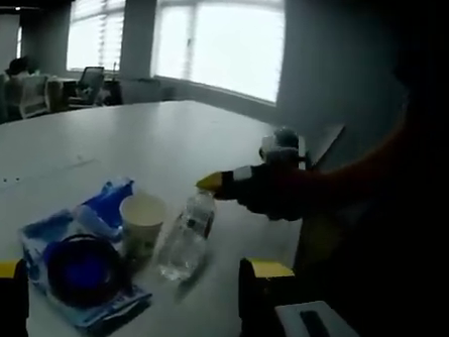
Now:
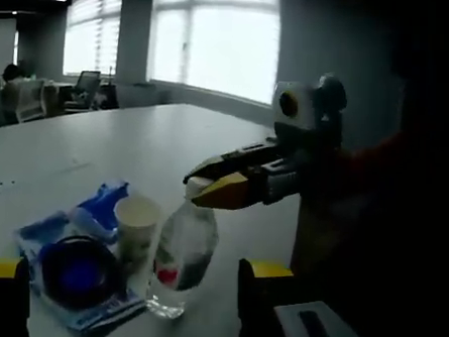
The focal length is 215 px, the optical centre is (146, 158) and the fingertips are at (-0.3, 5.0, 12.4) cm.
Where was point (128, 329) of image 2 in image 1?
[135, 325]
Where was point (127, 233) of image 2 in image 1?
[133, 232]
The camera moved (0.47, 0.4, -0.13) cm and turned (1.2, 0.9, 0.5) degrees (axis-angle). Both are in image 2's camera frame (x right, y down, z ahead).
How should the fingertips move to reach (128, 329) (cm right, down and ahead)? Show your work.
Match in image 1: (135, 325)
Lens distortion: too large to triangulate
Depth ≈ 20.1 cm
Right of the camera ≈ -2.2 cm
Down from the camera ≈ 20.9 cm
Offset = (right, down, depth) - fingertips = (-2.2, 20.9, 20.1) - (-0.3, 5.0, 12.4) = (-1.9, 15.9, 7.7) cm
Would the fingertips close on that exact spot? no
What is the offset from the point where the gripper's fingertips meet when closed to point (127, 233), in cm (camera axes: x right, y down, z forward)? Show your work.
Match in image 1: (133, 232)
Lens distortion: small
With the camera's turn undone = (133, 232) rotated by (-1.2, -0.9, -0.5) degrees = (130, 237)
Parallax in y = 237 - 233 = 4 px, too small to triangulate
Depth ≈ 29.0 cm
Right of the camera ≈ -2.6 cm
Down from the camera ≈ 10.6 cm
Offset = (right, down, depth) - fingertips = (-2.6, 10.6, 29.0) - (-0.3, 5.0, 12.4) = (-2.3, 5.6, 16.6) cm
Would the fingertips close on that exact spot? no
